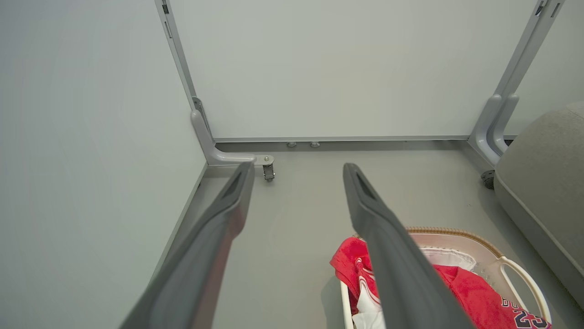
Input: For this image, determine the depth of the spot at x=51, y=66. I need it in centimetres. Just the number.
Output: 24.4
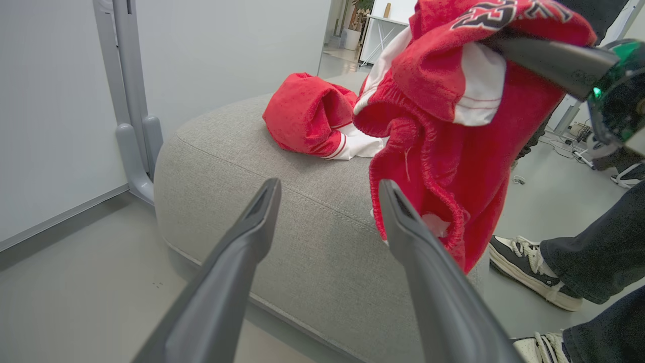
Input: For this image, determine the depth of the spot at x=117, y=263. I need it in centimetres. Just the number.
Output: 50.7
